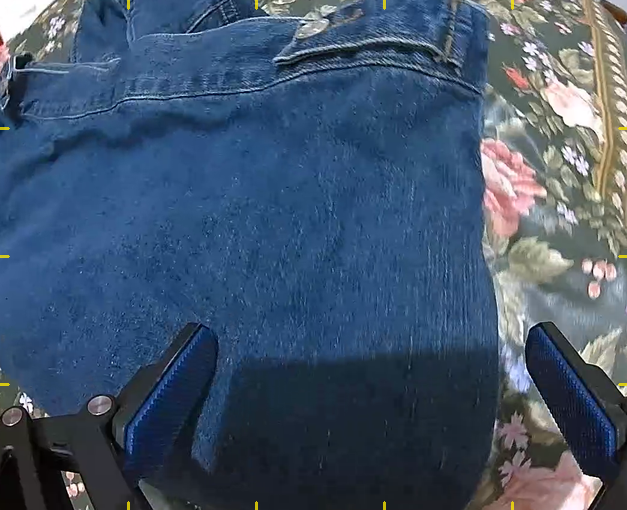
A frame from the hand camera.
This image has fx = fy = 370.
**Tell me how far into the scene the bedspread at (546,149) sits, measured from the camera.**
164 mm

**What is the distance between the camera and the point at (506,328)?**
145 mm

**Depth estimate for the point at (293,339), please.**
122 mm

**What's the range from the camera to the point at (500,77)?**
193 mm

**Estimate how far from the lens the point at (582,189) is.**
158 mm

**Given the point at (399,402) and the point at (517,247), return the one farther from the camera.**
the point at (517,247)

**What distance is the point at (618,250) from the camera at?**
132 mm

